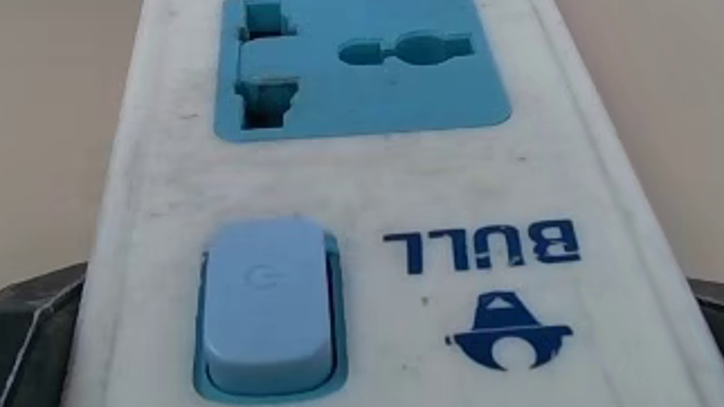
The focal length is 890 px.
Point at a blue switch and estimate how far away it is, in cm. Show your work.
Pixel: (264, 336)
Edge pixels: (203, 308), (331, 308)
Size in pixels = 331 − 203 = 128 px
Physical size ≈ 1.0 cm
Depth = focal length × physical size ÷ size in pixels = 890 × 1.0 ÷ 128 = 7.0 cm
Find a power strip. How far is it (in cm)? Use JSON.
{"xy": [399, 396], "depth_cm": 6.8}
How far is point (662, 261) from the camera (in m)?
0.077
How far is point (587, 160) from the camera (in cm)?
8.7
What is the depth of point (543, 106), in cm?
9.5
